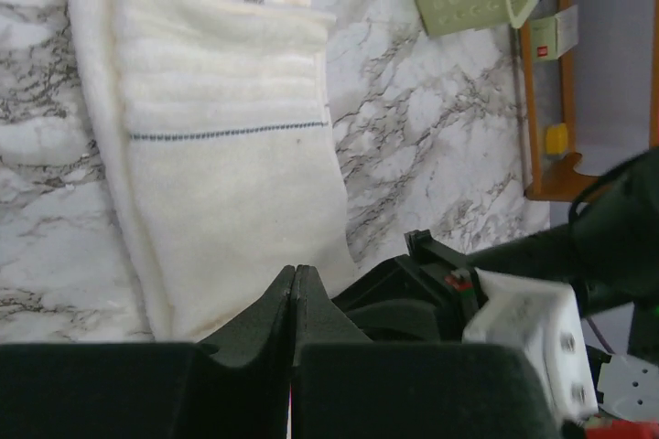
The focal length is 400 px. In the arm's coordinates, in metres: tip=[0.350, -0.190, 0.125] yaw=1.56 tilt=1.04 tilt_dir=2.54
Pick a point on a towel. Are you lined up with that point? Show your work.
Towel: at (202, 69)
Going straight down, the gripper lands at: (178, 248)
Gap right in the picture ≈ 0.021 m
Gap up in the picture ≈ 0.103 m
Picture right, in the arm's axes = (cos(yaw), sin(yaw)) = (cos(1.56), sin(1.56)) = (0.011, 1.000)
Picture up, in the arm's axes = (-sin(yaw), cos(yaw)) = (-1.000, 0.011)
Move = gap right · picture right + gap up · picture up = 0.021 · (0.011, 1.000) + 0.103 · (-1.000, 0.011) = (-0.103, 0.022) m
Target = tip + move = (0.350, -0.190) + (-0.103, 0.022) = (0.247, -0.168) m
Distance to move = √((-0.103)² + 0.022²) = 0.105 m
Lined up (within 0.02 m)? 0.105 ≥ 0.02, so no
